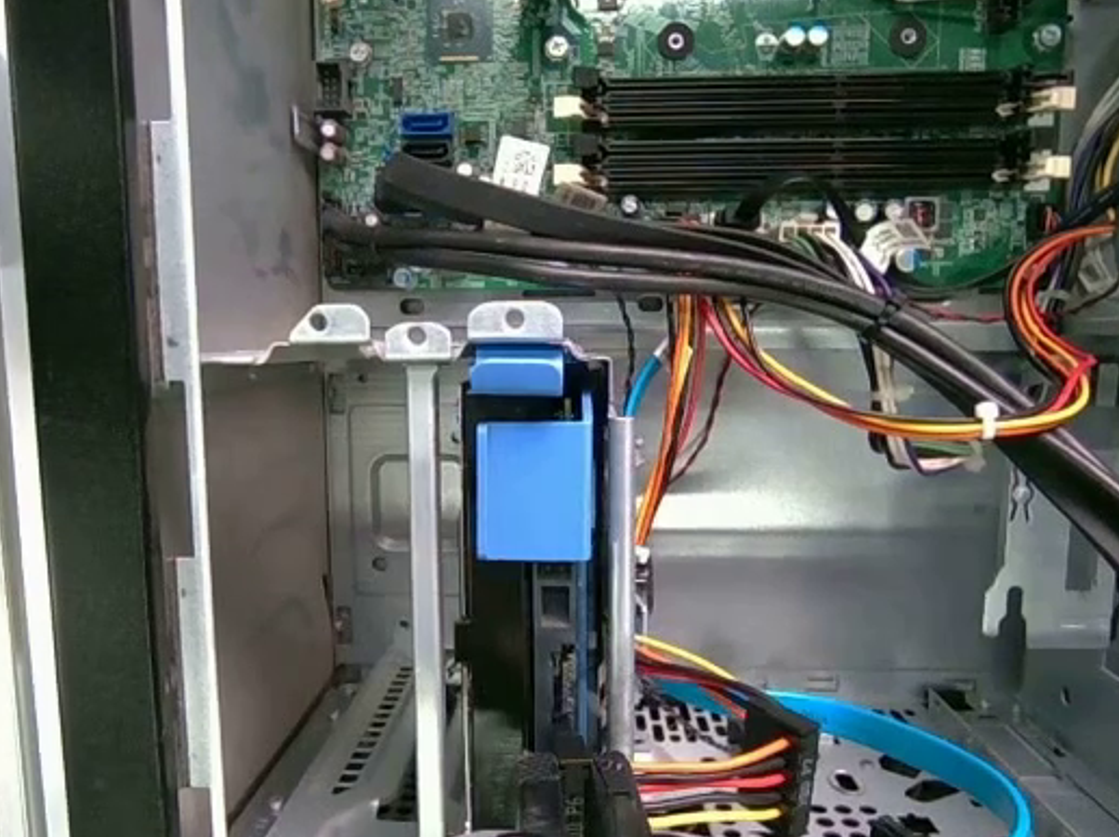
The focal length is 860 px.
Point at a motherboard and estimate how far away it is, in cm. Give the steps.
Pixel: (689, 68)
Opposite edges: (317, 30), (1055, 124)
Apparent span = sqrt((1055 - 317)^2 + (124 - 30)^2) = 744 px
Physical span: about 24.1 cm
Distance = focal length * physical span / apparent span = 860 * 24.1 / 744 = 27.9 cm
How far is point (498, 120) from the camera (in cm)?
28.8
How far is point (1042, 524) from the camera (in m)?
0.252
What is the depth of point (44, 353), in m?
0.145
